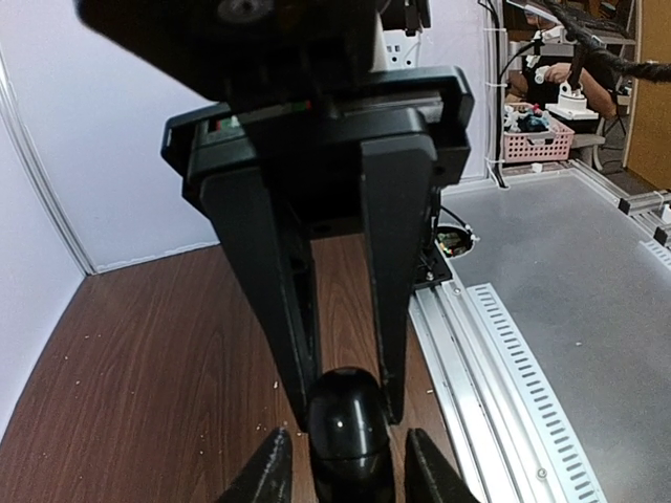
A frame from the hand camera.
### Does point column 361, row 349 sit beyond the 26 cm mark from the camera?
yes

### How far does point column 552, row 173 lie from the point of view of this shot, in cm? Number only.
72.7

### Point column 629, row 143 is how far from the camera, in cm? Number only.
209.2

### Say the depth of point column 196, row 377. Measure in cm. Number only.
43.3

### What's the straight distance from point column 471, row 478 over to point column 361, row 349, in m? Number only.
0.209

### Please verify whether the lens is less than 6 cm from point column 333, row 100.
no

